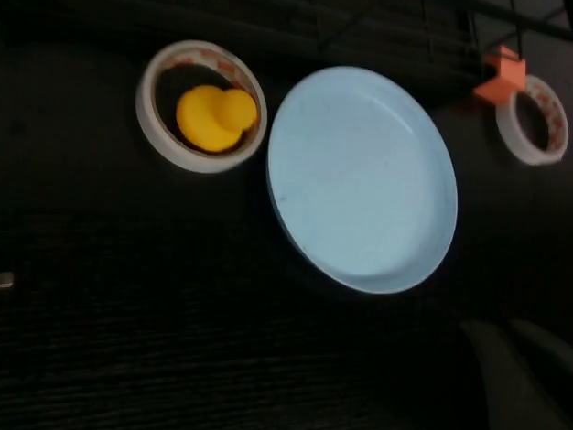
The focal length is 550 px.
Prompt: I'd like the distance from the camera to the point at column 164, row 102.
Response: 41.3 centimetres.

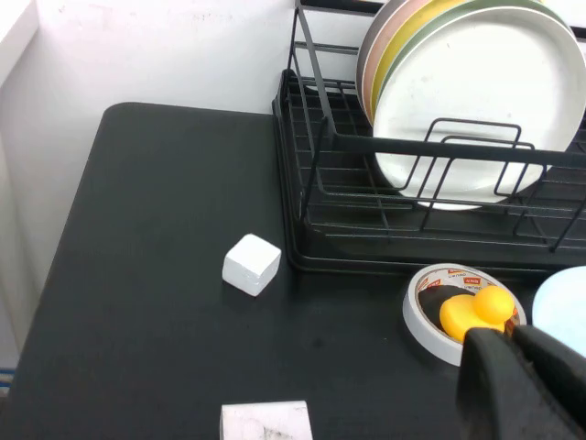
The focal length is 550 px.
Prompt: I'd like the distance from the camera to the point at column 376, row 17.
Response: 55.7 centimetres.

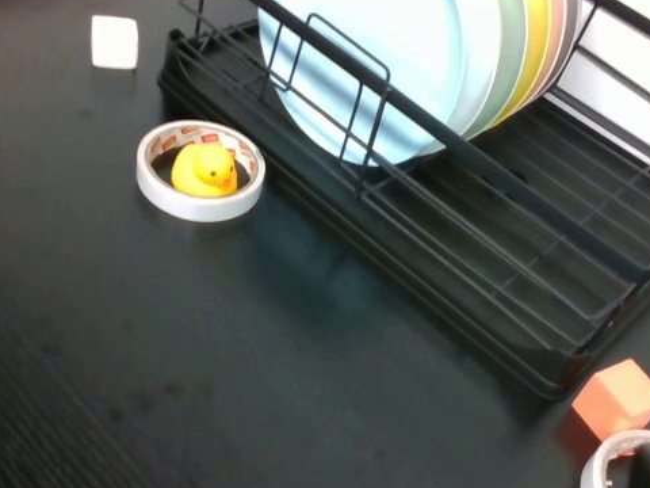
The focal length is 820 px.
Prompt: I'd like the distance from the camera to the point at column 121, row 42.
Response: 69.8 centimetres.

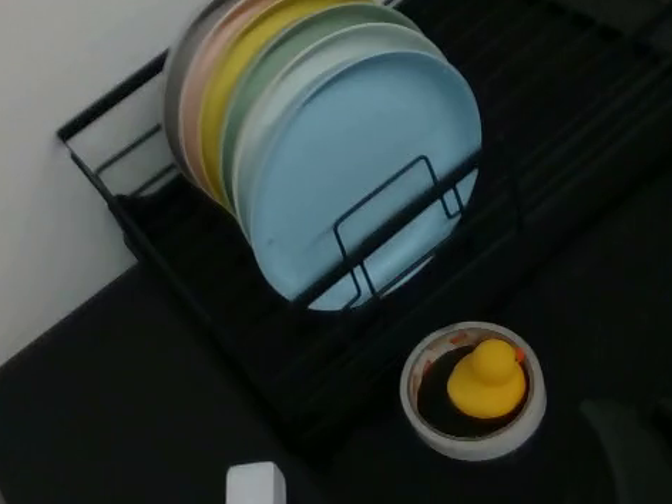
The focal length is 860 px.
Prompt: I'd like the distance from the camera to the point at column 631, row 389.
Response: 57.9 centimetres.

